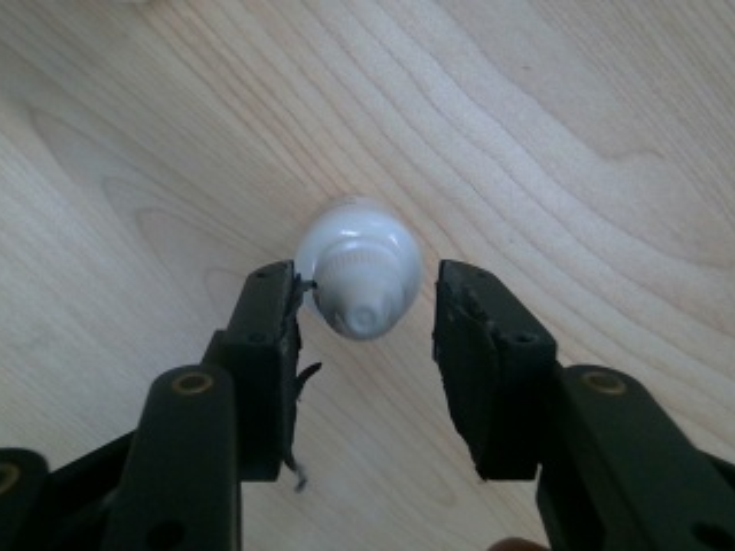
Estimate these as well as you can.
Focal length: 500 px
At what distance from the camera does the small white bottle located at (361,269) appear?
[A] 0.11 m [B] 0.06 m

A

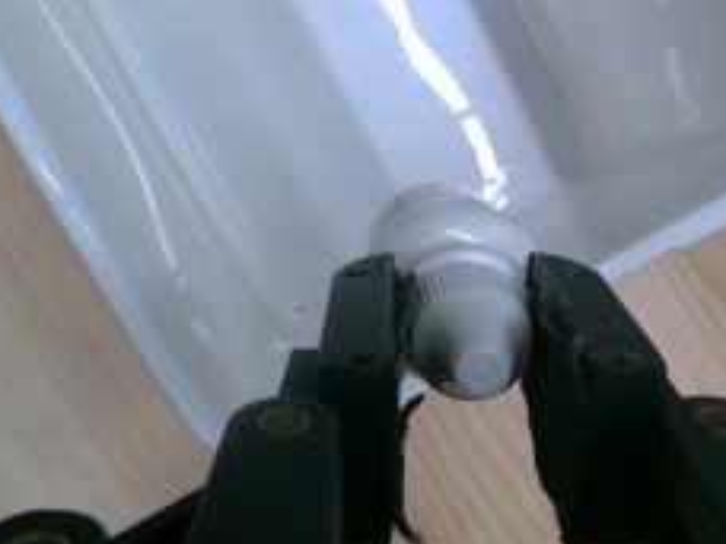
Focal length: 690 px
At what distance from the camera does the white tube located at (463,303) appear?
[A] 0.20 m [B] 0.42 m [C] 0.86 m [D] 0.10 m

D

